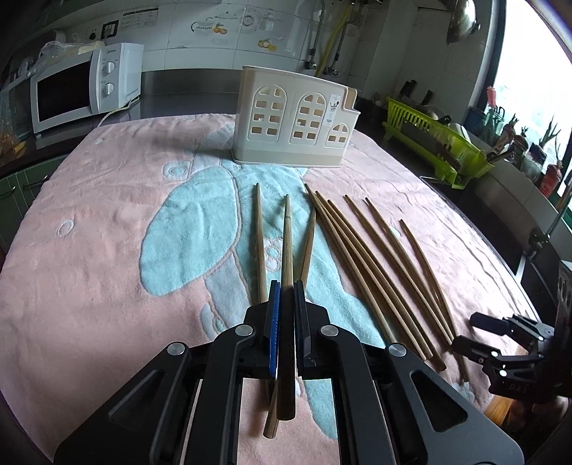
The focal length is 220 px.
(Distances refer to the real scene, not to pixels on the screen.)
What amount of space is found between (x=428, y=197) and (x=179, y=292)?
465mm

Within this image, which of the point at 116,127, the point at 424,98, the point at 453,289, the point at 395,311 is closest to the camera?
the point at 395,311

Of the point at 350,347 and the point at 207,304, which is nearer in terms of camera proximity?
the point at 350,347

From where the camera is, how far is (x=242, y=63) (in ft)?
2.685

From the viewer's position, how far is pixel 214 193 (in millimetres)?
243

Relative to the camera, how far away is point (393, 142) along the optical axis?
79.2cm

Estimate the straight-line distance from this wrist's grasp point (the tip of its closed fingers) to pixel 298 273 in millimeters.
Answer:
59

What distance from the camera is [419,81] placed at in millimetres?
833

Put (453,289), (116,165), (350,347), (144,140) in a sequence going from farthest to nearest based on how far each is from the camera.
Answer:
(144,140)
(116,165)
(453,289)
(350,347)

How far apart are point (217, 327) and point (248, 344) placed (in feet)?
0.266

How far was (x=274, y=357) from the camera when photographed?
68mm

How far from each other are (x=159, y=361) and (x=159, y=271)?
0.121 meters

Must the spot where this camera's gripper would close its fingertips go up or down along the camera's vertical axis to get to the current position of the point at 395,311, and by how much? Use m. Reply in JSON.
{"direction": "down", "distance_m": 0.037}

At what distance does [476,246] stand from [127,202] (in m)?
0.560

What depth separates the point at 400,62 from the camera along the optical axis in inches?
34.36

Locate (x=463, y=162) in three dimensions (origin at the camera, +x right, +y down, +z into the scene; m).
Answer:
(0.636, -0.250, 0.583)

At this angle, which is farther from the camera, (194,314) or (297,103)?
(297,103)

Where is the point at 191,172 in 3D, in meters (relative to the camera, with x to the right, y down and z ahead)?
(-0.128, -0.077, 0.266)

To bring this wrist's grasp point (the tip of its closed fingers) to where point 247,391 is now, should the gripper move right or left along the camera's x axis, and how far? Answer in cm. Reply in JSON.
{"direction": "left", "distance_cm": 2.5}

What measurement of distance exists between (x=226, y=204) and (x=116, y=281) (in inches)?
5.58

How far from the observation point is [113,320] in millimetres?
112

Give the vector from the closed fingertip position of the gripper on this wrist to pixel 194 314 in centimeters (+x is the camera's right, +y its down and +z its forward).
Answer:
(-6.7, 2.4, 0.9)

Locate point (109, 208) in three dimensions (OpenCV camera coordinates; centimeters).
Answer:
(-19.9, -2.5, 18.5)

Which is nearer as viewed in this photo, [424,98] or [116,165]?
[116,165]

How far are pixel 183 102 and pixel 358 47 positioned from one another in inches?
39.41

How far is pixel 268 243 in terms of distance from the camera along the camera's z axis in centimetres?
21.0

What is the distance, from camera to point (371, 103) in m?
0.972
